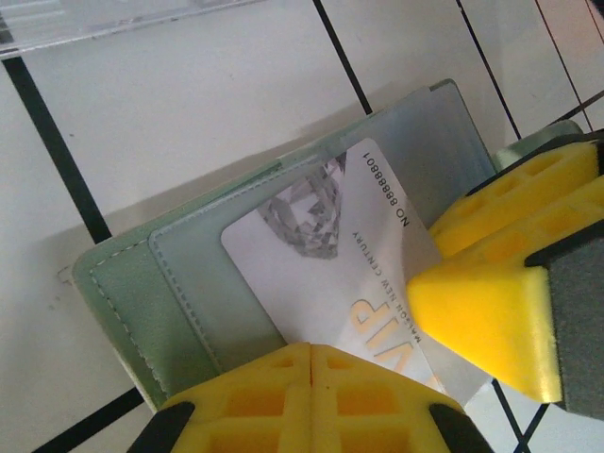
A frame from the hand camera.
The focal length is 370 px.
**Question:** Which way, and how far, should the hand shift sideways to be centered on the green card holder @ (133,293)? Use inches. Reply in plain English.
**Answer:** The horizontal offset in the image from the tool tip to the green card holder @ (133,293) is 1.4in to the left.

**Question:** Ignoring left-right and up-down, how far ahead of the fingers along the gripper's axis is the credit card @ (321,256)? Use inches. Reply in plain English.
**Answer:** Measured along the approach axis, the fingertips are short of the credit card @ (321,256) by 0.6in.

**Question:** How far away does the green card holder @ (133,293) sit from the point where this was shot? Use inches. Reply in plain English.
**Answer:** From the lens, the green card holder @ (133,293) is about 3.1in away.

